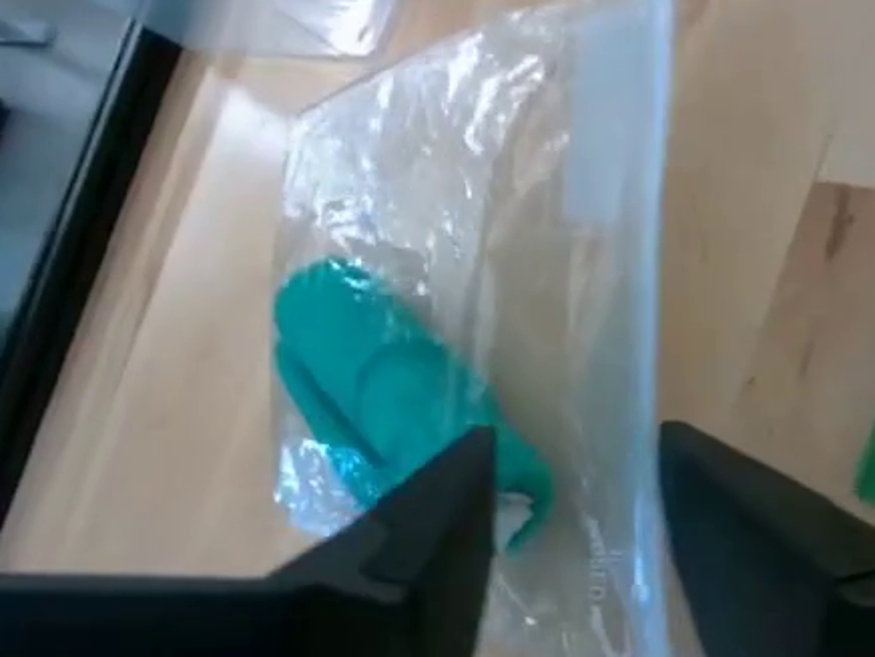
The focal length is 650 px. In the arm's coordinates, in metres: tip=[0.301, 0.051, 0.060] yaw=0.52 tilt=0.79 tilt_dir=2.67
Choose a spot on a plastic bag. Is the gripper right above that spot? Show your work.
Plastic bag: at (468, 234)
Spot straight below the gripper: (680, 481)
Gap right in the picture ≈ -0.057 m
Gap up in the picture ≈ 0.078 m
Picture right, in the arm's axes = (cos(yaw), sin(yaw)) = (cos(0.52), sin(0.52)) = (0.868, 0.497)
Picture up, in the arm's axes = (-sin(yaw), cos(yaw)) = (-0.497, 0.868)
Move = gap right × picture right + gap up × picture up = -0.057 × (0.868, 0.497) + 0.078 × (-0.497, 0.868) = (-0.088, 0.039) m
Goal = tip + move = (0.301, 0.051) + (-0.088, 0.039) = (0.213, 0.090) m
Distance to move = √((-0.088)² + 0.039²) = 0.096 m
Lined up (within 0.02 m)? 0.096 ≥ 0.02, so no
